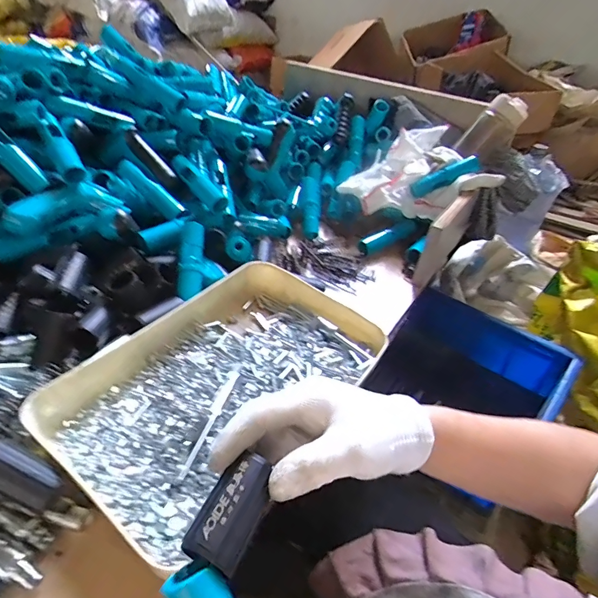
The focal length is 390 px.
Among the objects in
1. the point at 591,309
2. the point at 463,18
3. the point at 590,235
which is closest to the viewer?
the point at 591,309

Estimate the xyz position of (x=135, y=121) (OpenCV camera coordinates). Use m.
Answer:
(-0.260, -0.281, 0.623)

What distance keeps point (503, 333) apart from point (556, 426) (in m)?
0.428

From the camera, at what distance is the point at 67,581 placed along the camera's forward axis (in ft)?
0.987

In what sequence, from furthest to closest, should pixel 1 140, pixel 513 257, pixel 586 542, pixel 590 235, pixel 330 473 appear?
pixel 590 235, pixel 513 257, pixel 1 140, pixel 586 542, pixel 330 473

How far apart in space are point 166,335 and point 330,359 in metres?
0.189

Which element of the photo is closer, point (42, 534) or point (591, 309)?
point (42, 534)

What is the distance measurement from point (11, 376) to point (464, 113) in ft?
2.806

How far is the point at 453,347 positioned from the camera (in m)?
0.847

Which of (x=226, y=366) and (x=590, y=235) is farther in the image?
(x=590, y=235)

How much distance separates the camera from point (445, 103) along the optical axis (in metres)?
0.784

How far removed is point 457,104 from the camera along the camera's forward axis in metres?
0.774

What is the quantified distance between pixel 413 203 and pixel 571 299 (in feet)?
1.101

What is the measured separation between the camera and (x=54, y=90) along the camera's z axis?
21.14 inches

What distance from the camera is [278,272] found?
0.543 m

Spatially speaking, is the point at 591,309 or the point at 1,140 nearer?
the point at 1,140

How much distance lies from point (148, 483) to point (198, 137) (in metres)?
0.533

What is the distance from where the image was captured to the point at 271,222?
2.146ft

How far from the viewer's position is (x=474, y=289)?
1068 mm

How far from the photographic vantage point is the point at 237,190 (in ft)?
2.364

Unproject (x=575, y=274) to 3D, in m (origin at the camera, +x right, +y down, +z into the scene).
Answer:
(0.509, -0.044, 0.723)

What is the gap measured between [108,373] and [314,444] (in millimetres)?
275

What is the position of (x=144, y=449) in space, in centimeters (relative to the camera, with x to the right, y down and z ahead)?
(-14.1, 13.7, 35.6)
